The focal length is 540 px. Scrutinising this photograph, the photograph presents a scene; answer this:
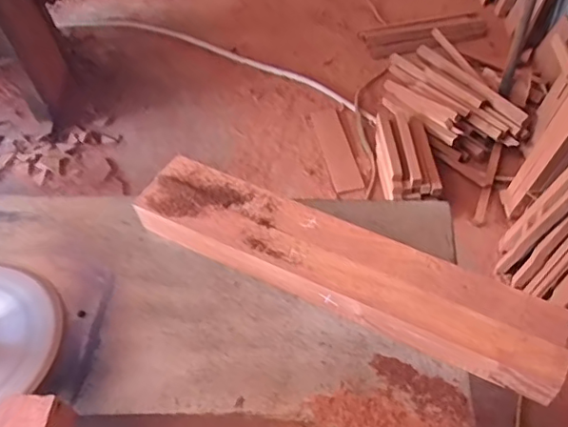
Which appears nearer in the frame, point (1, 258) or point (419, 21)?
point (1, 258)

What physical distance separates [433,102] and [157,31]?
127.1cm

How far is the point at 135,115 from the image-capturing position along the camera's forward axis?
2254mm

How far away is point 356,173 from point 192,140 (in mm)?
636

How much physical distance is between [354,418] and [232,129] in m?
1.66

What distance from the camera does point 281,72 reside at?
2.38 metres

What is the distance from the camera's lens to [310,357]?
679mm

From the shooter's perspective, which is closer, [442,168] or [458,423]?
[458,423]

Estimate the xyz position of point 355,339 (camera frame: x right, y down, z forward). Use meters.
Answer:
(0.094, 0.165, 0.691)

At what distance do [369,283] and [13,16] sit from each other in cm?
182.6

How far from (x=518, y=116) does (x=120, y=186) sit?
1424 mm

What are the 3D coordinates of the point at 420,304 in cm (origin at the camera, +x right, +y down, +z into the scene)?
(17.0, 11.3, 65.3)

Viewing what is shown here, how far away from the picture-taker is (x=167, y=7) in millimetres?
2592

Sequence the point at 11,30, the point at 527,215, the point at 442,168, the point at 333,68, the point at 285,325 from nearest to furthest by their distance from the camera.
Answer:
the point at 285,325 → the point at 527,215 → the point at 442,168 → the point at 11,30 → the point at 333,68

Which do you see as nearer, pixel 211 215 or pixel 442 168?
pixel 211 215

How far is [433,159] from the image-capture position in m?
1.83

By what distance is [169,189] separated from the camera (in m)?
0.81

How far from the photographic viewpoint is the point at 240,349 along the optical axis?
0.70m

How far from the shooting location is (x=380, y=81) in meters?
2.17

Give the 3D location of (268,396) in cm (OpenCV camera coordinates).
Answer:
(-1.8, 22.5, 65.3)

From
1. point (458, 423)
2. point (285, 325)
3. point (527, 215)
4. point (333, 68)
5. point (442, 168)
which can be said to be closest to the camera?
point (458, 423)

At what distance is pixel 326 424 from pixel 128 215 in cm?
44.0

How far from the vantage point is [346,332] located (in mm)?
699
